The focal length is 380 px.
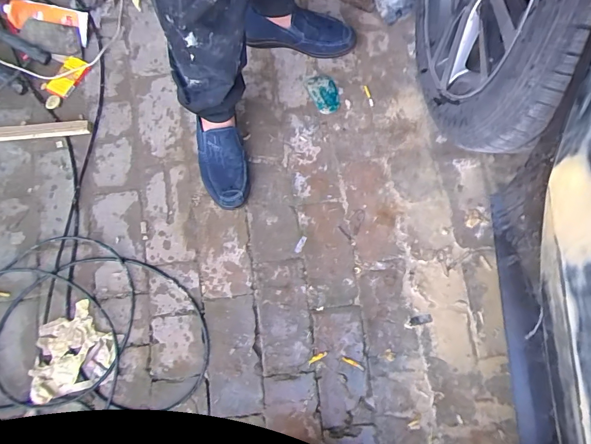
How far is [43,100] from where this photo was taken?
0.872 meters

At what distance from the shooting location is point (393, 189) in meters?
0.872

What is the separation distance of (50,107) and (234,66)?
48.2 centimetres

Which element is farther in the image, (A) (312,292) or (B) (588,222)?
(A) (312,292)

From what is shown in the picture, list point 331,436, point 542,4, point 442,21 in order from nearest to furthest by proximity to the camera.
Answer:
point 542,4 < point 331,436 < point 442,21

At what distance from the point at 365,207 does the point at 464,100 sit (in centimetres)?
29.0

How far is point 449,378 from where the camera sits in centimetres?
77.5

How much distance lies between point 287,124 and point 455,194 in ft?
1.365

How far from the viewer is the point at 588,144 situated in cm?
36.2

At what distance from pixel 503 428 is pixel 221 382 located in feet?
1.807

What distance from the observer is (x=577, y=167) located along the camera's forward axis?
380 mm

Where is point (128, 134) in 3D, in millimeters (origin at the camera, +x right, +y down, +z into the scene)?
(-379, -199, 870)

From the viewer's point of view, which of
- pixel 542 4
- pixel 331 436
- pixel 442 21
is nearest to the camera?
pixel 542 4

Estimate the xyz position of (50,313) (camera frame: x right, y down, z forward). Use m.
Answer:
(-0.483, 0.181, 0.758)

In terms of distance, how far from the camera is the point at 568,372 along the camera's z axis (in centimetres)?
41.8

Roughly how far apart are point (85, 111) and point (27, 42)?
0.213m

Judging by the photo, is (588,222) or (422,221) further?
(422,221)

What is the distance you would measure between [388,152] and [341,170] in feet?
0.389

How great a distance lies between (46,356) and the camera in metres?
0.732

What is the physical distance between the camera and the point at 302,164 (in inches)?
34.62

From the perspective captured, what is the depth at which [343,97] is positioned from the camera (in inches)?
36.32

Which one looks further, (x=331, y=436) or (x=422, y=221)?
(x=422, y=221)

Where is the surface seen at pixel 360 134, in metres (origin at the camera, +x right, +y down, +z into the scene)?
(0.152, -0.206, 0.903)
